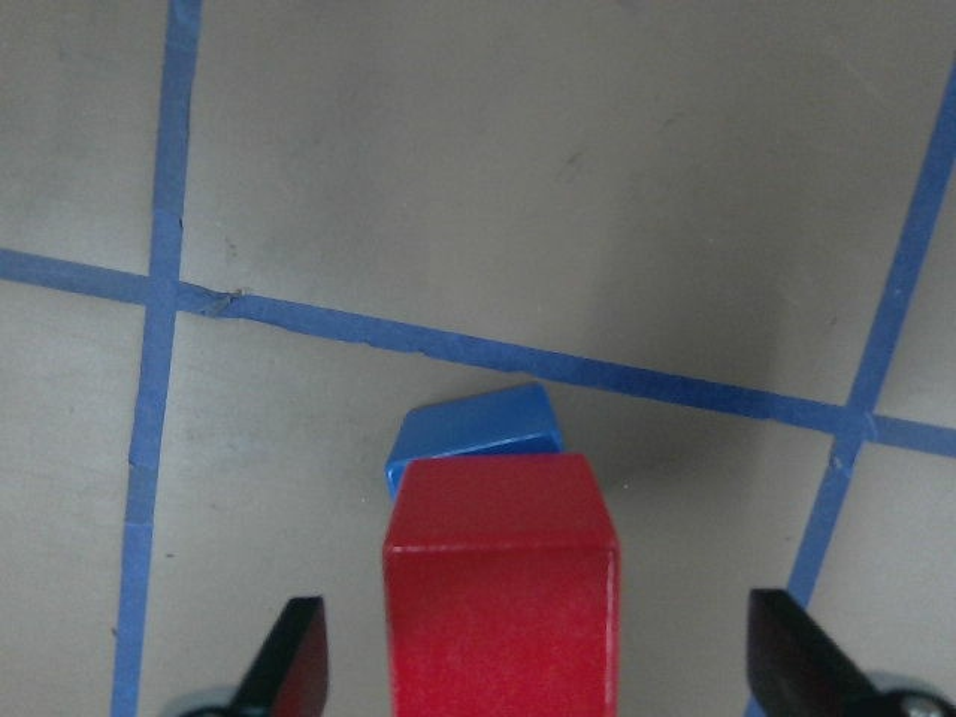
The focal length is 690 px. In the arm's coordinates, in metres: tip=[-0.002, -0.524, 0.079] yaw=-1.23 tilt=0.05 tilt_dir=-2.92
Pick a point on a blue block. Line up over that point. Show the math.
Blue block: at (513, 421)
Where the gripper would land: (532, 608)
Offset right in the image ≈ -0.002 m
Offset up in the image ≈ 0.033 m
Image right, in the arm's axes = (cos(yaw), sin(yaw)) = (cos(-1.23), sin(-1.23)) = (0.334, -0.942)
Image up, in the arm's axes = (-sin(yaw), cos(yaw)) = (0.942, 0.334)
Move = offset right × image right + offset up × image up = -0.002 × (0.334, -0.942) + 0.033 × (0.942, 0.334) = (0.030, 0.013) m
New position = tip + move = (-0.002, -0.524) + (0.030, 0.013) = (0.028, -0.511) m
Distance to move = √(0.030² + 0.013²) = 0.033 m
Already lined up (within 0.02 m)? 0.033 ≥ 0.02, so no
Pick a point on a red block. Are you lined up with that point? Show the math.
Red block: at (502, 553)
Where the gripper would land: (532, 608)
Offset right in the image ≈ -0.007 m
Offset up in the image ≈ 0.020 m
Image right, in the arm's axes = (cos(yaw), sin(yaw)) = (cos(-1.23), sin(-1.23)) = (0.334, -0.942)
Image up, in the arm's axes = (-sin(yaw), cos(yaw)) = (0.942, 0.334)
Move = offset right × image right + offset up × image up = -0.007 × (0.334, -0.942) + 0.020 × (0.942, 0.334) = (0.017, 0.013) m
New position = tip + move = (-0.002, -0.524) + (0.017, 0.013) = (0.015, -0.511) m
Distance to move = √(0.017² + 0.013²) = 0.021 m
Lined up (within 0.02 m)? 0.021 ≥ 0.02, so no
